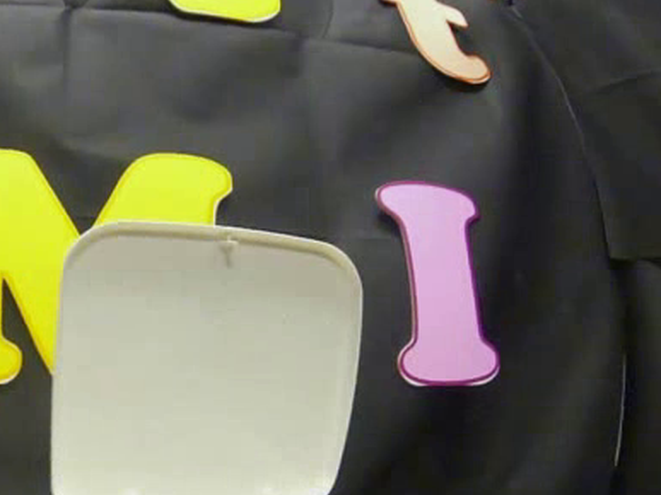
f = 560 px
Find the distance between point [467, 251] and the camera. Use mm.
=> 748 mm
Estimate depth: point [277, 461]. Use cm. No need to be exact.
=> 31 cm
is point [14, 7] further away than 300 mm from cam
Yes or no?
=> yes
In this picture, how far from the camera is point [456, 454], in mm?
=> 656 mm
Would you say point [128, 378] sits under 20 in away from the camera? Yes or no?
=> yes
